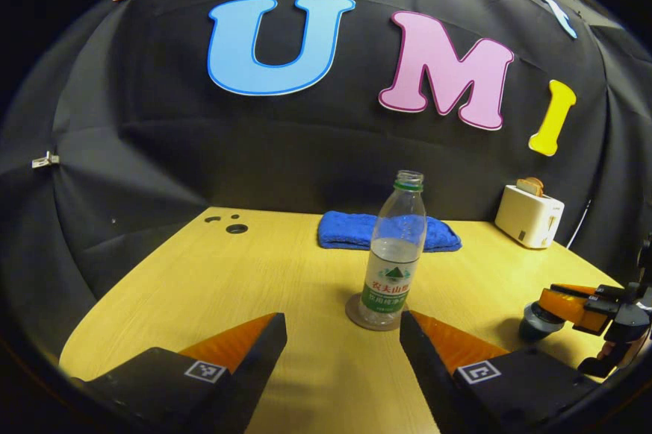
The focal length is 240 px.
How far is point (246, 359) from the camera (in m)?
0.083
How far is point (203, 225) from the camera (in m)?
0.508
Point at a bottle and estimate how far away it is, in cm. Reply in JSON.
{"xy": [399, 230], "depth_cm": 24.1}
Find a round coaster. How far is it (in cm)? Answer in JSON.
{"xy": [393, 325], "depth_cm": 29.0}
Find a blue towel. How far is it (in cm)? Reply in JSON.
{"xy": [346, 228], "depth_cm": 53.4}
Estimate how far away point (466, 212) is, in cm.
67.7
